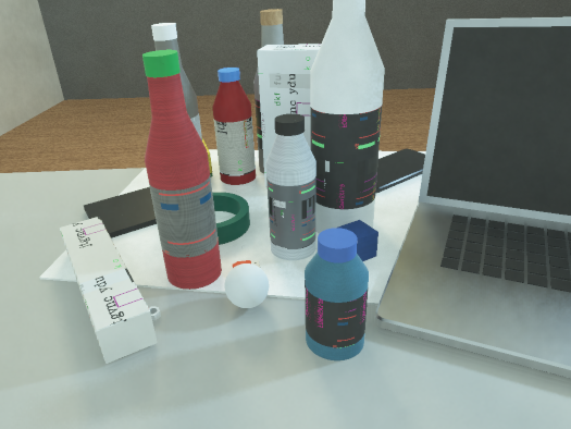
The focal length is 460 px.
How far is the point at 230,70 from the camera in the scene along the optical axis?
0.63 metres

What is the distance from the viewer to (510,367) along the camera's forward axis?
0.39 metres

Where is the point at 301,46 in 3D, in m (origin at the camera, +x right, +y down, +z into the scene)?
(0.020, -0.213, 0.592)

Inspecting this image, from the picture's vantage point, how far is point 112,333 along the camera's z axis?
378 millimetres

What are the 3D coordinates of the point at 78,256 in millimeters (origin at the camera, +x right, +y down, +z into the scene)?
(-215, 44, 465)

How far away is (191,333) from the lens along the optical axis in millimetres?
422

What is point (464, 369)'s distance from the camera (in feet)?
1.26

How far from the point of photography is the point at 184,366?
38.8cm

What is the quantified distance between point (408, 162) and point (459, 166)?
14.7cm

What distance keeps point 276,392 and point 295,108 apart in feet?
1.22

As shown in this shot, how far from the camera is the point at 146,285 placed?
19.02 inches

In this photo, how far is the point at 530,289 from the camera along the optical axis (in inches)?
17.60

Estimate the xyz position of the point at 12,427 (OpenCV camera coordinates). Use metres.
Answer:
(-0.209, 0.163, 0.336)

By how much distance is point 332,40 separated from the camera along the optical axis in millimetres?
463
